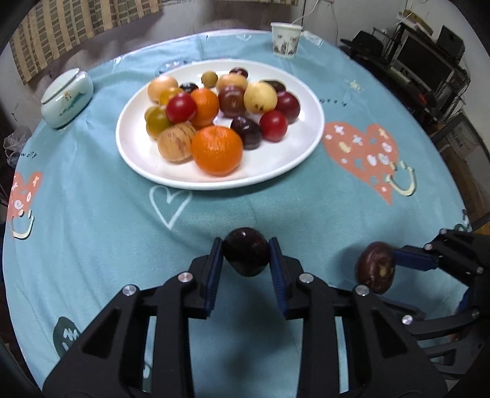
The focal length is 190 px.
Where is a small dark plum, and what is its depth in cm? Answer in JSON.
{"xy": [246, 256], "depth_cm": 10.9}
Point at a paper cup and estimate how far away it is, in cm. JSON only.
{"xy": [286, 40], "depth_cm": 29.5}
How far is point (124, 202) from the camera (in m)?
0.167
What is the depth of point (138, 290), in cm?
6.5
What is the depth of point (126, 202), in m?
0.167
